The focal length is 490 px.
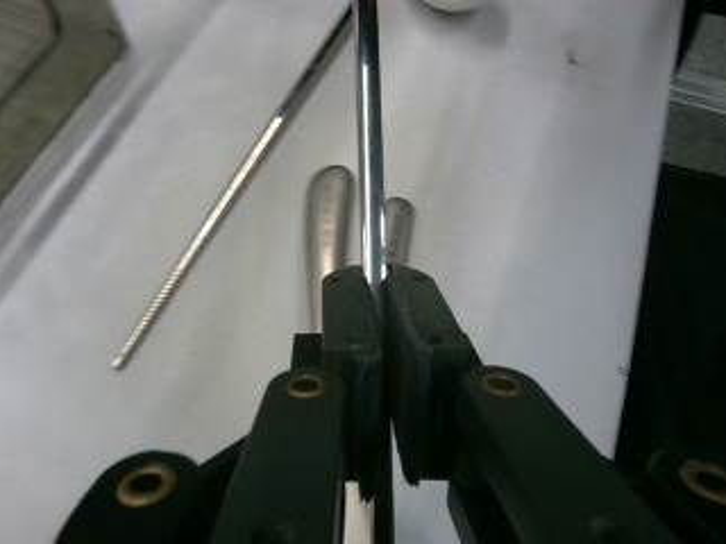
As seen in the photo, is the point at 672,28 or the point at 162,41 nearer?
the point at 162,41

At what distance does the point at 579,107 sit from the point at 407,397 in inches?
7.55

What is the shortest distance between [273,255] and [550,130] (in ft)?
0.43

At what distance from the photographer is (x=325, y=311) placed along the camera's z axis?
0.300 ft

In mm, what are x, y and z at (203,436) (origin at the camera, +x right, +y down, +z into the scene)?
(-52, 54, 157)

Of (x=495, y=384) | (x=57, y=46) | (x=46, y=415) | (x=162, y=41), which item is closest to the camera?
(x=495, y=384)

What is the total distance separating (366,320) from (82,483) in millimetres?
122

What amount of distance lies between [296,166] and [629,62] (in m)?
0.17

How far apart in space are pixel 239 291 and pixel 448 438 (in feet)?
0.39

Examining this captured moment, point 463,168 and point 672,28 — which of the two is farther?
point 672,28

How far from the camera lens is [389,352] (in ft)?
0.31

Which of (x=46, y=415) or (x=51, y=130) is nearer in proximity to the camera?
(x=46, y=415)

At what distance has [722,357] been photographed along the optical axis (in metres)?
0.25

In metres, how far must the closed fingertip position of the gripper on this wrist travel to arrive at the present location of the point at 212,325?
0.08

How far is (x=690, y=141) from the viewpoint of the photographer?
995 millimetres

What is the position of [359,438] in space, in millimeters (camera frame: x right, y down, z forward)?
(-1, 27, 80)

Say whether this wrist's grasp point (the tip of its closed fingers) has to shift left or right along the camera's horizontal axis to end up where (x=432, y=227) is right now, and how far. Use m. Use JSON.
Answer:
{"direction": "right", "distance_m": 0.023}

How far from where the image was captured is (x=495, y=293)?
0.604 ft

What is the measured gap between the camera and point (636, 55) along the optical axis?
240 millimetres

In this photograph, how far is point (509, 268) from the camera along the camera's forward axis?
18.9cm

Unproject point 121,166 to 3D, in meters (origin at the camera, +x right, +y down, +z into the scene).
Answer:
(-0.101, -0.044, 0.197)

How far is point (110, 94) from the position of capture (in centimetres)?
21.2

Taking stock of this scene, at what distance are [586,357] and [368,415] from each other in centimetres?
12.4

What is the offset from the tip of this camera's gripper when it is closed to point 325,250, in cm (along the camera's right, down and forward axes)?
(-1.8, -1.5, 7.2)

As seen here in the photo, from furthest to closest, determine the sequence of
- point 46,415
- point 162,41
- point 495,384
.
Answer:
point 162,41 → point 46,415 → point 495,384

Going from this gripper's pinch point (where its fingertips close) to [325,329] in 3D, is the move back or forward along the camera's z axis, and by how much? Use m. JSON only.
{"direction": "back", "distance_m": 0.027}

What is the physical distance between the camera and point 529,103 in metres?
0.22
